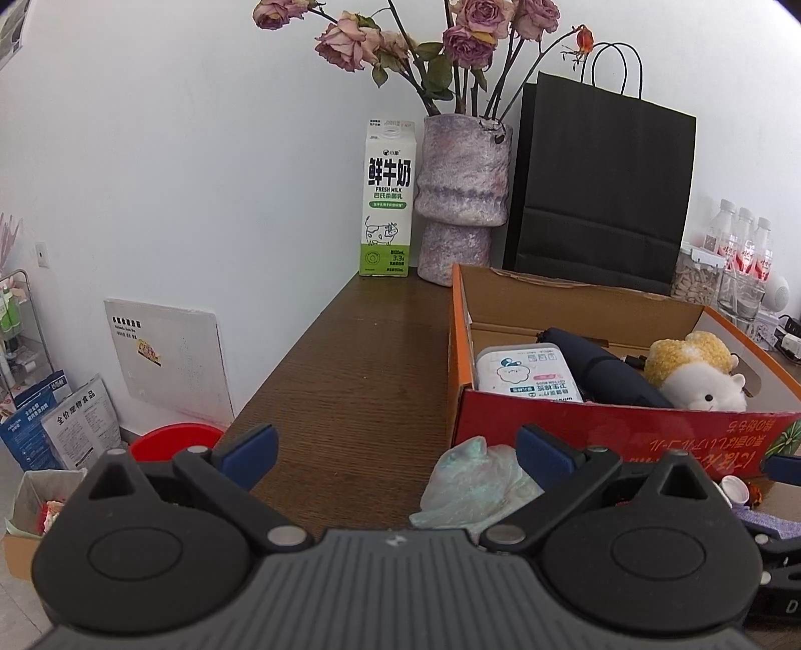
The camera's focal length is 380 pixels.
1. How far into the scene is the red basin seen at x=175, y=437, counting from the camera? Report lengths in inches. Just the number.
32.6
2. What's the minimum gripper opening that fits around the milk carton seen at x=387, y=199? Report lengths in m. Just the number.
0.069
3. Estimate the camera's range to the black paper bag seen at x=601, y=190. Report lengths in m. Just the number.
0.427
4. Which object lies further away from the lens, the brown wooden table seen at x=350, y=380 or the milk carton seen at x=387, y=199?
milk carton
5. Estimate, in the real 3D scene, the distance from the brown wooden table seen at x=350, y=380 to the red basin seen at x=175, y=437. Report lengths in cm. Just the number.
78.8
